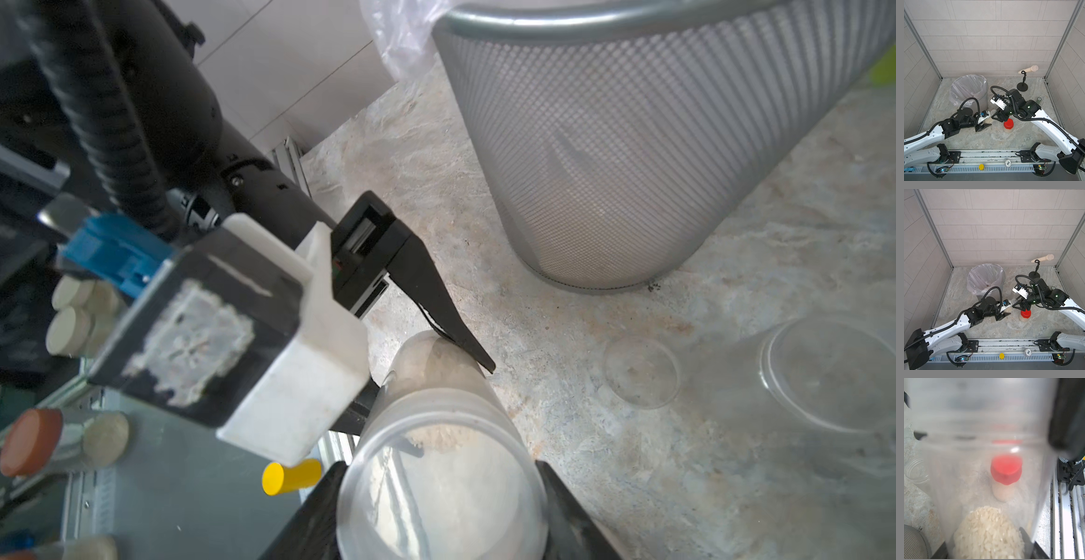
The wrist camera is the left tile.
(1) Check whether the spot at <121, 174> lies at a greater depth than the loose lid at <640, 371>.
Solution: No.
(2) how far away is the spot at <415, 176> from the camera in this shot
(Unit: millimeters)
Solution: 496
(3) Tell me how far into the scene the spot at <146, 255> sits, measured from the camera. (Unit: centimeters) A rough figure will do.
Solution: 7
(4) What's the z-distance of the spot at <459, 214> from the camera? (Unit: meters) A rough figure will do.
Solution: 0.44
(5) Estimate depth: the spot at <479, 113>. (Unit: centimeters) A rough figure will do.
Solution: 18
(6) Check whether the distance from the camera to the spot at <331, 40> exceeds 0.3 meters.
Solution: Yes.
